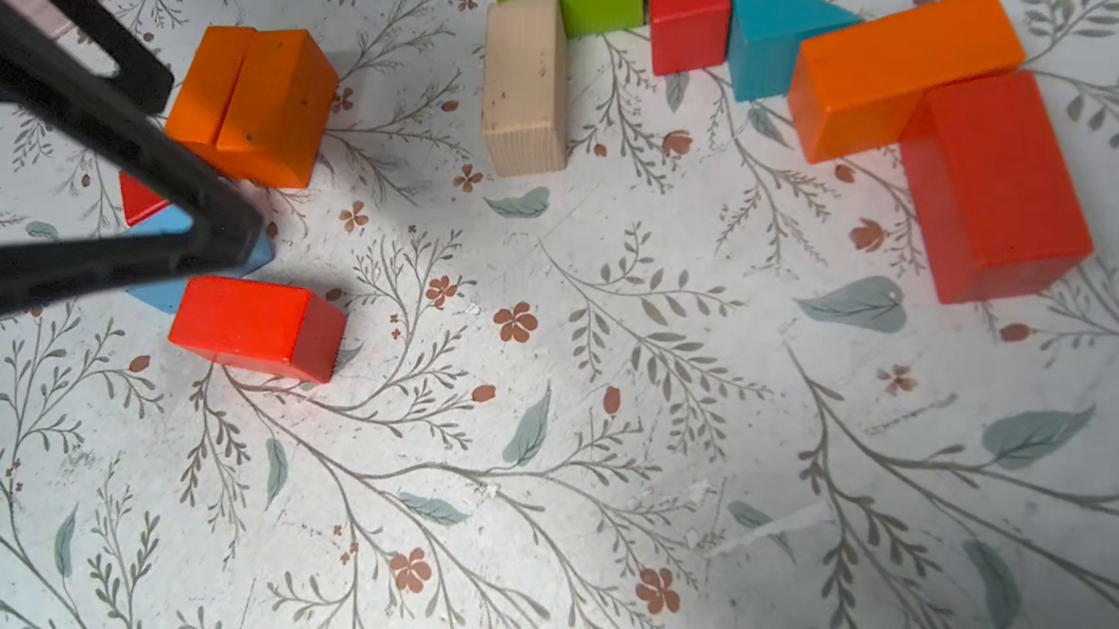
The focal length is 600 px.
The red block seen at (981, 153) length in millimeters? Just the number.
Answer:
65
